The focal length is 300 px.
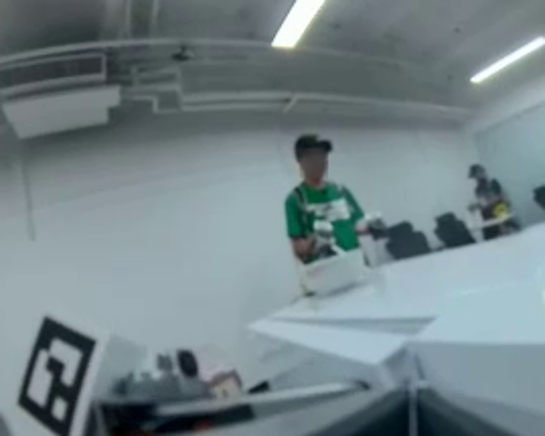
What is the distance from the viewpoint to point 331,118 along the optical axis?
13.558ft

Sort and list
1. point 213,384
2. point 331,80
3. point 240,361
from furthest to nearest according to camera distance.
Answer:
point 331,80 > point 240,361 > point 213,384

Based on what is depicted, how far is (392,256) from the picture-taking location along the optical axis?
3.697m

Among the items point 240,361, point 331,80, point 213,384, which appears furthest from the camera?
point 331,80

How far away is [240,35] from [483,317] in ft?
13.145

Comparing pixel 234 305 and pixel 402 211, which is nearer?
pixel 234 305

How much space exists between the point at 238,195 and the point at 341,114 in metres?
1.911

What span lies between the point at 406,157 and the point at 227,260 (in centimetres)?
303.1

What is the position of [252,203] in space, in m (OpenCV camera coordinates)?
(-0.220, -0.152, 3.487)

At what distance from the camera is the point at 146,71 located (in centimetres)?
284.0

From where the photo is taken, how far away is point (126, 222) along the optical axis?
121.60 inches

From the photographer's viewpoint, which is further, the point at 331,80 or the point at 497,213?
the point at 331,80

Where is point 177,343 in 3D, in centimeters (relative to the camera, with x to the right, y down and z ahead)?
(-94.3, 113.1, 291.6)

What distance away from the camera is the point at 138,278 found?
2984 millimetres

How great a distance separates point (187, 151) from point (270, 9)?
67.94 inches

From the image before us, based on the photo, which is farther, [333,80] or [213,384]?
[333,80]

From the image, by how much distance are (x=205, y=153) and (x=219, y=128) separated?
0.343m

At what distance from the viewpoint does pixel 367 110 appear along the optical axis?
4.207 metres

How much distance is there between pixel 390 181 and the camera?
4.136 meters

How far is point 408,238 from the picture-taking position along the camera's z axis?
3137 mm

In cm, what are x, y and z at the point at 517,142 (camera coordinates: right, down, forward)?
(407.8, -145.6, 406.2)

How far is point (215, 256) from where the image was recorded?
3.238 metres

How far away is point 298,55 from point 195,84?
53.29 inches
